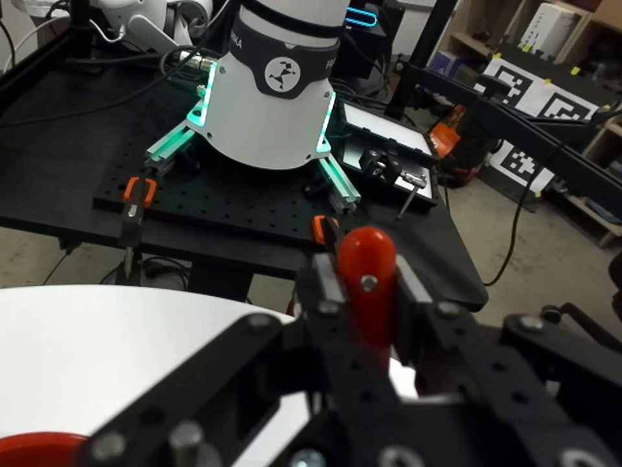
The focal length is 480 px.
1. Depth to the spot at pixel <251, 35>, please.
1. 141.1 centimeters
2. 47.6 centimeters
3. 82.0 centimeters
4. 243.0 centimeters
2
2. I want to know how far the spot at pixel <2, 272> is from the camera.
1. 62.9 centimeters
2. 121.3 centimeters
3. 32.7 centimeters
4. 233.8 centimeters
2
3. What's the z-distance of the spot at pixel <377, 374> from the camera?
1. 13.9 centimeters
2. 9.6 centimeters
2
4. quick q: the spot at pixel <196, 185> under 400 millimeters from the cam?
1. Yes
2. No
2
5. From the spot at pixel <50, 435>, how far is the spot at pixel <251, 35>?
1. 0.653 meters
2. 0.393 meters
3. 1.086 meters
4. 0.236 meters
2
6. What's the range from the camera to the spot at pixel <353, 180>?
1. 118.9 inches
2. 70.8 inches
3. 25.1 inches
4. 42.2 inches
3
